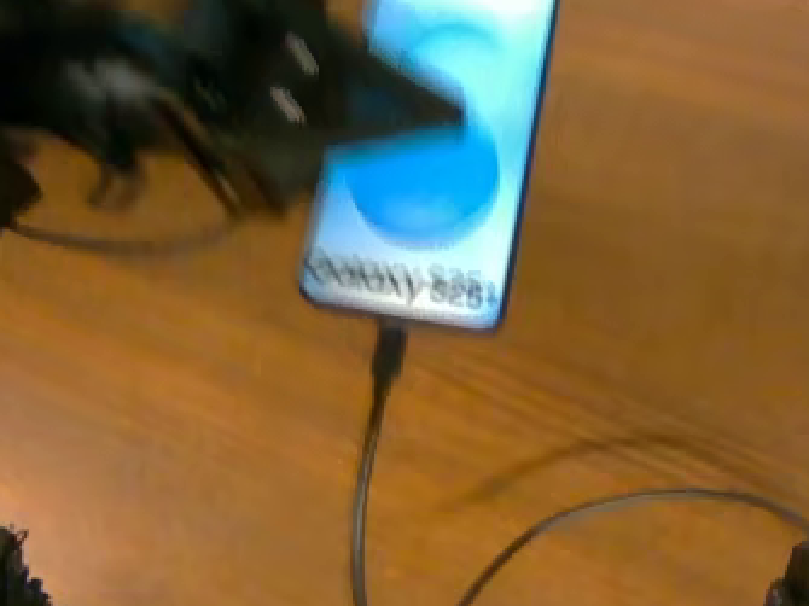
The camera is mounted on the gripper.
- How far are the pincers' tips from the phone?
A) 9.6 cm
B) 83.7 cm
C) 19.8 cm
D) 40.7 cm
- C
